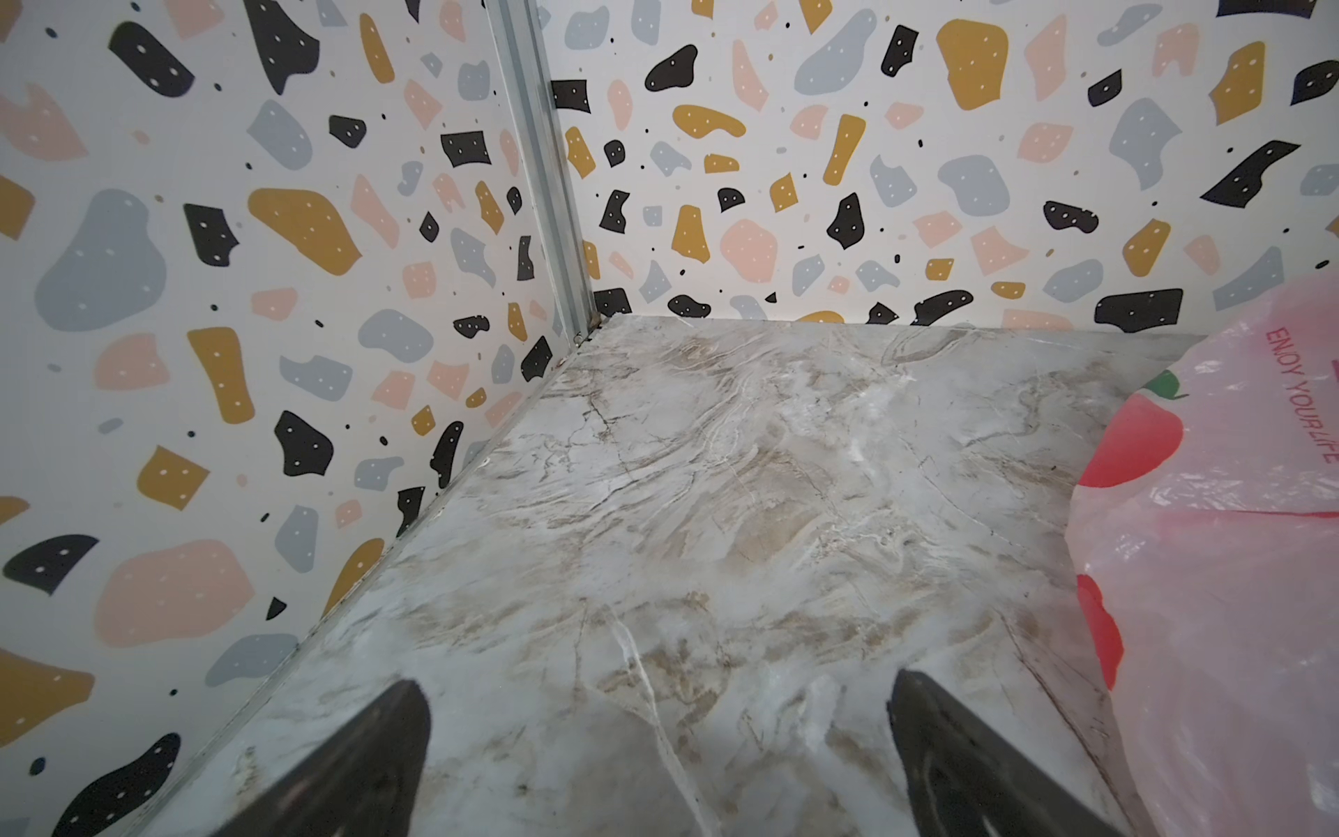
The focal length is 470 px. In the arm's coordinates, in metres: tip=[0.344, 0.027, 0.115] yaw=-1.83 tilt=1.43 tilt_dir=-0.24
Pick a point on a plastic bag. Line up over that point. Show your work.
Plastic bag: at (1201, 510)
Going straight down, the gripper lands: below the image
Gap right in the image ≈ 0.190 m
Gap up in the image ≈ 0.075 m
Image right, in the arm's axes = (cos(yaw), sin(yaw)) = (cos(-1.83), sin(-1.83)) = (-0.256, -0.967)
Image up, in the arm's axes = (-sin(yaw), cos(yaw)) = (0.967, -0.256)
Move = gap right * image right + gap up * image up = 0.190 * (-0.256, -0.967) + 0.075 * (0.967, -0.256) = (0.024, -0.203) m
New position = tip + move = (0.344, 0.027) + (0.024, -0.203) = (0.368, -0.176) m
Length of the move = sqrt(0.024^2 + (-0.203)^2) = 0.204 m
Lined up to begin with (within 0.02 m)? 0.204 >= 0.02, so no
